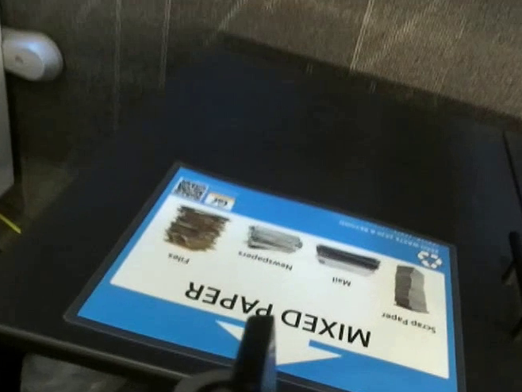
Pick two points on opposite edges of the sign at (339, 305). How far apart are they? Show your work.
Real size ≈ 28.8 cm
Opposite edges: (125, 243), (459, 340)
Size in pixels = √((459 - 125)² + (340 - 243)²) = 348 px
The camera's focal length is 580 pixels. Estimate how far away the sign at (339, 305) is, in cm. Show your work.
Distance from the camera = focal length × real size / size in pixels = 580 × 28.8 / 348 = 48.0 cm
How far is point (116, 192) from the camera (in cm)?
52.5
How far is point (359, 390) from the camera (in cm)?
41.9
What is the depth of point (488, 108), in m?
0.945
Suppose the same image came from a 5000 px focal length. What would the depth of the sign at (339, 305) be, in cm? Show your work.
Distance from the camera = focal length × real size / size in pixels = 5000 × 28.8 / 348 = 413.8 cm
